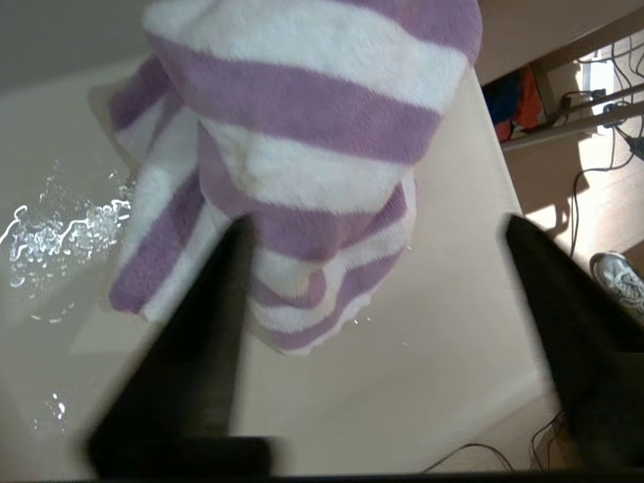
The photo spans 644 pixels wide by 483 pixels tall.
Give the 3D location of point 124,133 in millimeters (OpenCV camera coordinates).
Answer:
(-109, -60, 249)

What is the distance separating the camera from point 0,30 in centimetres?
24.4

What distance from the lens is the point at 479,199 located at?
12.04 inches

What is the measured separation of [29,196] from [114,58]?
0.091m

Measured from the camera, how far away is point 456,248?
303mm

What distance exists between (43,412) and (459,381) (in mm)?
262

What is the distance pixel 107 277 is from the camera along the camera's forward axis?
25.8 centimetres

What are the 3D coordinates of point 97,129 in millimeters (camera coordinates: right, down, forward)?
(-127, -63, 255)

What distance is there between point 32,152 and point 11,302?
3.30 inches

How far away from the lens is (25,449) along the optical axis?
10.02 inches

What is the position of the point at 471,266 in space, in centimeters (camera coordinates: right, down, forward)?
(10.8, 1.8, 30.6)

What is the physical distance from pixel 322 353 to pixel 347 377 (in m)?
0.024

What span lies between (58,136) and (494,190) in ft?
0.917

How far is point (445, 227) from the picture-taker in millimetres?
301

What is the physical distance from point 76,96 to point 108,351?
0.146 meters

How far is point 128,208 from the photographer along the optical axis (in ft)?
0.847

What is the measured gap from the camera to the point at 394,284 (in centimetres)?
29.4

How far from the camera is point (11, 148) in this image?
24.7cm
